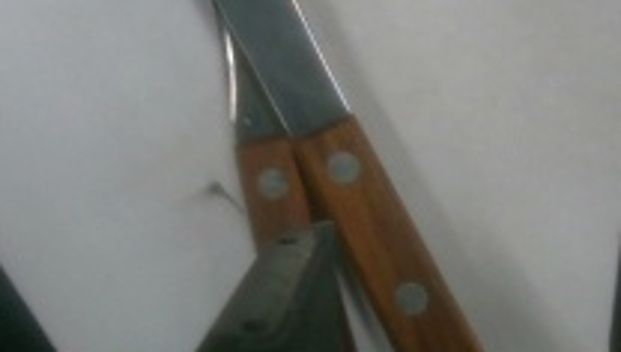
Question: camera to the cutlery handles @ x=413, y=317 distance pls
Use cm. Return JSON.
Answer: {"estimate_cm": 11.7}

Question: The spot at pixel x=437, y=341 or the spot at pixel x=85, y=46: which one is nearer the camera? Return JSON.
Answer: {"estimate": "spot at pixel x=437, y=341"}

Question: distance from camera to the spot at pixel x=16, y=28, in cm? Return JSON.
Answer: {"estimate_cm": 15.7}

